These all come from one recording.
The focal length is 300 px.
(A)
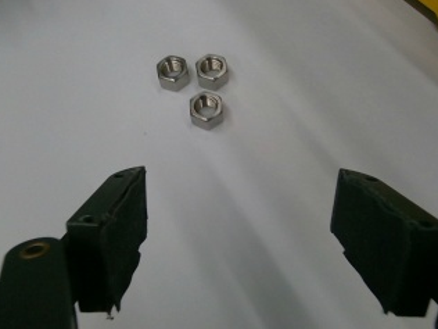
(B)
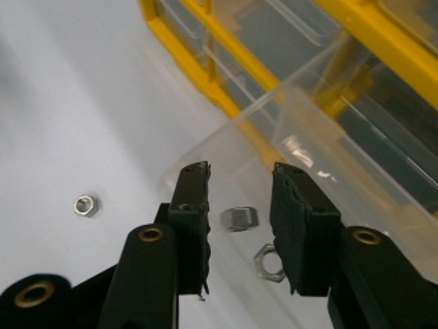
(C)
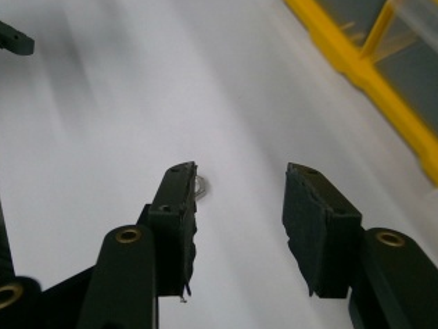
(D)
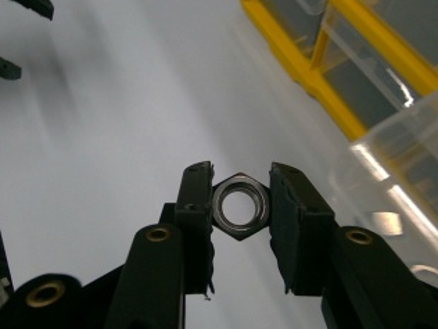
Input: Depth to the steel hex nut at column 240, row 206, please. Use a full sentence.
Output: Relative to the camera, the steel hex nut at column 240, row 206 sits at a depth of 29.0 cm.
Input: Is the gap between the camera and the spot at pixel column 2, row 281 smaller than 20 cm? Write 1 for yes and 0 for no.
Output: 0
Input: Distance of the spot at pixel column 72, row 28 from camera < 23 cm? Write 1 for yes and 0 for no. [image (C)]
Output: 0
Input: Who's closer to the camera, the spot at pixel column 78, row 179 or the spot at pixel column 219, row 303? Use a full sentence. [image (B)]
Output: Comparing the spot at pixel column 78, row 179 and the spot at pixel column 219, row 303, the smaller distance from the camera belongs to the spot at pixel column 219, row 303.
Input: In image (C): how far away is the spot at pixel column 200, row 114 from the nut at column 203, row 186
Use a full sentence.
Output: The actual distance between the nut at column 203, row 186 and the spot at pixel column 200, row 114 is close to 7.7 cm.
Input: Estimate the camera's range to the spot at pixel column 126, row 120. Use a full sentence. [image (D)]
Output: The distance from the camera to the spot at pixel column 126, row 120 is 33.9 cm.
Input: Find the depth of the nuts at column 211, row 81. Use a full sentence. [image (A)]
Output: From the lens, the nuts at column 211, row 81 are about 20.2 cm away.
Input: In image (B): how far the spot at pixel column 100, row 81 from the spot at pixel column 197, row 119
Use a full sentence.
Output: In the real scene, the spot at pixel column 100, row 81 and the spot at pixel column 197, row 119 are separated by 13.7 cm, point to point.
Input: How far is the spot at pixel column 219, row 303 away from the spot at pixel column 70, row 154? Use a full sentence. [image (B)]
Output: The distance of the spot at pixel column 219, row 303 from the spot at pixel column 70, row 154 is about 23.2 cm.
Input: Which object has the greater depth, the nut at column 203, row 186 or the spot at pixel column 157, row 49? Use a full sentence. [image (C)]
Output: Comparing the spot at pixel column 157, row 49 and the nut at column 203, row 186, the more distant object is the spot at pixel column 157, row 49.
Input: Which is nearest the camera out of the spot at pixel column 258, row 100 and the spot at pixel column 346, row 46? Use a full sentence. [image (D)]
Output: Of the spot at pixel column 258, row 100 and the spot at pixel column 346, row 46, the camera is closer to the spot at pixel column 346, row 46.
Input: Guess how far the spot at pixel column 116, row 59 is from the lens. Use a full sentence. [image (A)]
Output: The z-distance from the camera to the spot at pixel column 116, row 59 is 22.7 cm.
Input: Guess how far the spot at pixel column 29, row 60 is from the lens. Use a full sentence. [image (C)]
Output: The depth at the spot at pixel column 29, row 60 is 34.6 cm.
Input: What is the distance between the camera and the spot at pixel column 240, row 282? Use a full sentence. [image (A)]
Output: The estimated depth of the spot at pixel column 240, row 282 from the camera is 16.2 cm.
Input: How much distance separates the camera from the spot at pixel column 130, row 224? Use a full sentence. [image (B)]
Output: The spot at pixel column 130, row 224 has a depth from the camera of 31.5 cm.
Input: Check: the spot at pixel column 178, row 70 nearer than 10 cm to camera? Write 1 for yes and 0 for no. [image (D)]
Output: 0
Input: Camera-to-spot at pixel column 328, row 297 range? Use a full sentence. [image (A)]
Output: The spot at pixel column 328, row 297 sits 15.7 cm from the camera.
